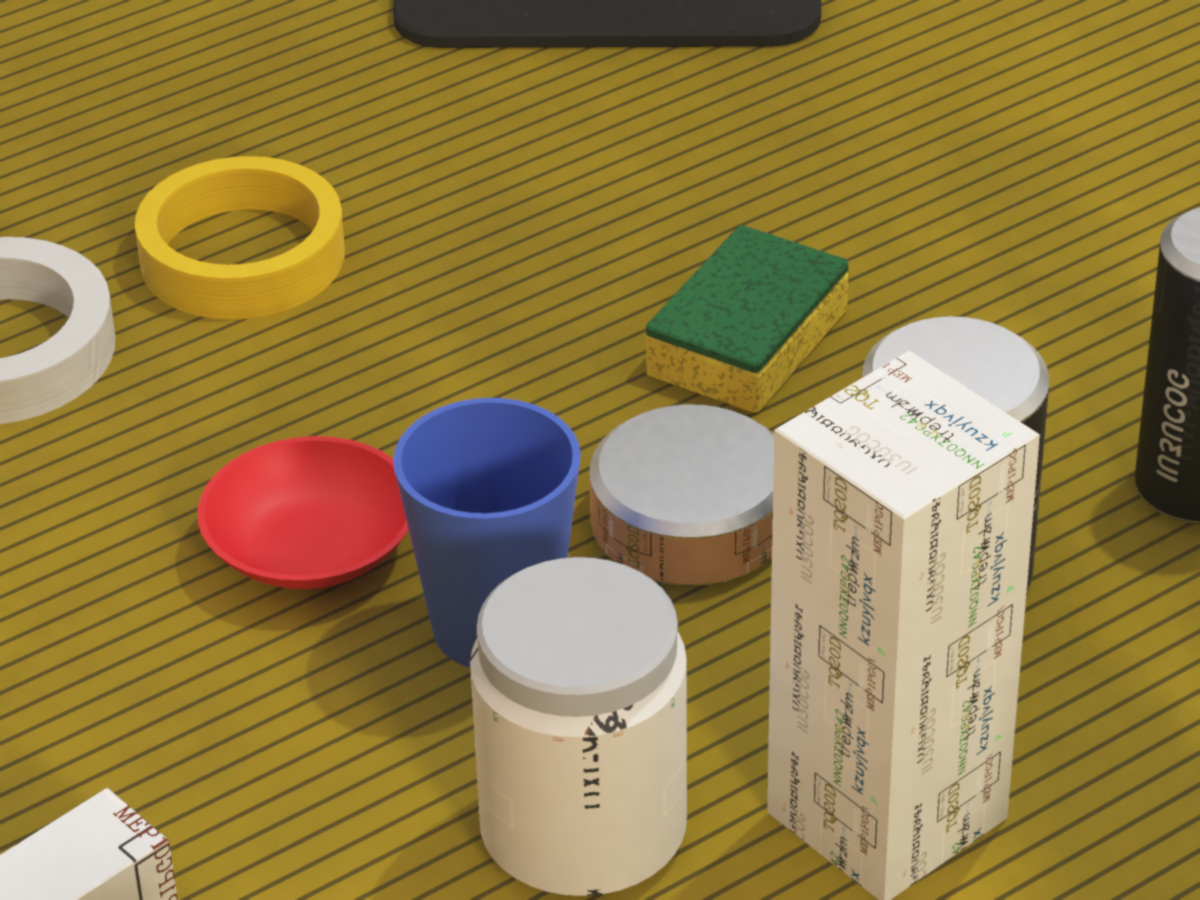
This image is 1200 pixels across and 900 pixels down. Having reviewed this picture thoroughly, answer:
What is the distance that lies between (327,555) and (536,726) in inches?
9.07

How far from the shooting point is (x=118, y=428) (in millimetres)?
1498

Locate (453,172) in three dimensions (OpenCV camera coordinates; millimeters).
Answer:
(-71, -135, 1643)

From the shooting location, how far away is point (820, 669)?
1234 mm

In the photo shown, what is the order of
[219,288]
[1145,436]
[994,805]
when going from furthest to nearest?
1. [219,288]
2. [1145,436]
3. [994,805]

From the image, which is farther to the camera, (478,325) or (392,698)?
(478,325)

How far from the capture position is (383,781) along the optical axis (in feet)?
4.358

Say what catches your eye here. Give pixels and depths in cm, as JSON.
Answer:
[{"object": "bowl", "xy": [304, 511], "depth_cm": 144.7}, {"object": "sponge", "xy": [747, 318], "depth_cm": 150.2}]

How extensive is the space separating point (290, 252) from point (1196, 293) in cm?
43.0

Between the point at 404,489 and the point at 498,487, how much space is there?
0.233 ft

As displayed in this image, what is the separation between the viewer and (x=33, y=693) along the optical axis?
1.370m

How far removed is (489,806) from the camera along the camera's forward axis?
4.166ft

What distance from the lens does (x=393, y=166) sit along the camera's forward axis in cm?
164.8

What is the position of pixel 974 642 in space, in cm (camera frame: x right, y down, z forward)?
(13.5, 6.9, 122.3)

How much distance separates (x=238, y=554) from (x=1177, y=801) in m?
0.401

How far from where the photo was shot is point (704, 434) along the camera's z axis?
56.40 inches

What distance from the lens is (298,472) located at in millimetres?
1454

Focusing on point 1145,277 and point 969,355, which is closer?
point 969,355
